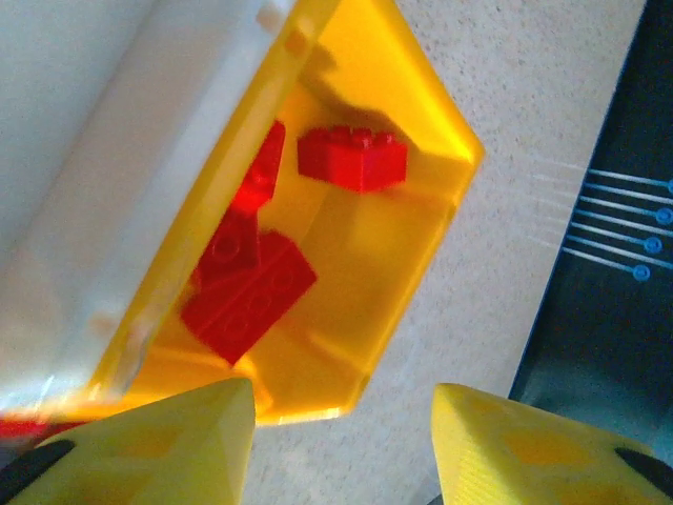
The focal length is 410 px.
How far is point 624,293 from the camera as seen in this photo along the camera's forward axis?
52.3 cm

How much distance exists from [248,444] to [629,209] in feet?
1.924

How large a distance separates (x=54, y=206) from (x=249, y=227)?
71 mm

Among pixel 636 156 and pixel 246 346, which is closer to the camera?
pixel 246 346

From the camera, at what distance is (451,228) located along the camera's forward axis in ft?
1.136

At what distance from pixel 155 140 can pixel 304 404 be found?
0.142 metres

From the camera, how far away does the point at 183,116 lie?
4.02 inches

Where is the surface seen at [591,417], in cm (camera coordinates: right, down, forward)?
(35.1, 22.7, 55.7)

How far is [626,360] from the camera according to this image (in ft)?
1.721

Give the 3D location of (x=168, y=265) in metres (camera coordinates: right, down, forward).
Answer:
(-0.043, 0.004, 0.105)

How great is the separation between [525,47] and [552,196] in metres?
0.197

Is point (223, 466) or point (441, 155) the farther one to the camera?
point (441, 155)

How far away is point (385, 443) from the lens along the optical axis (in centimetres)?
39.6

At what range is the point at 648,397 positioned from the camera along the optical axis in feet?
1.671

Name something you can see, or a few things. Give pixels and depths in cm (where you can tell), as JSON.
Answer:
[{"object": "white bin", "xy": [95, 158]}, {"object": "yellow bin", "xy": [421, 116], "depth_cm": 17.7}]

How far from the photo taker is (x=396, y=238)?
0.201 metres

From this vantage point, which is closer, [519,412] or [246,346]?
[519,412]

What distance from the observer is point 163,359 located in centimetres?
17.4
